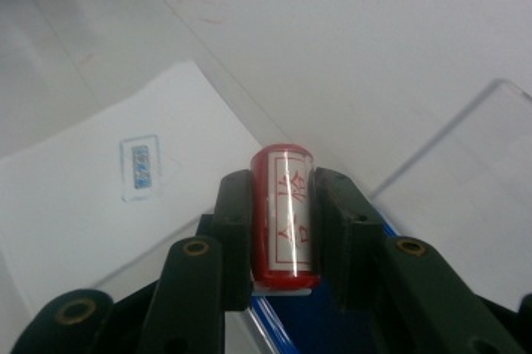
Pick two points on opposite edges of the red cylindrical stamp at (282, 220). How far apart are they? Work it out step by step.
True size ≈ 4.1 cm
Endpoints: (279, 144), (286, 288)
Size in the image = √((286 − 279)² + (288 − 144)²) = 144 px
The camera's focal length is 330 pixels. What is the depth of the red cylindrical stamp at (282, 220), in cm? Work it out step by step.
Distance = focal length × true size ÷ size in the image = 330 × 4.1 ÷ 144 = 9.4 cm
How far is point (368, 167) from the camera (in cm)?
20.5
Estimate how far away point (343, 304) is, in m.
0.08
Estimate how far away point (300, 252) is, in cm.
8.7
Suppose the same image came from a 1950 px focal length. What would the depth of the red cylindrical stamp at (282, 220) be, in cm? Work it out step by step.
Distance = focal length × true size ÷ size in the image = 1950 × 4.1 ÷ 144 = 55.5 cm
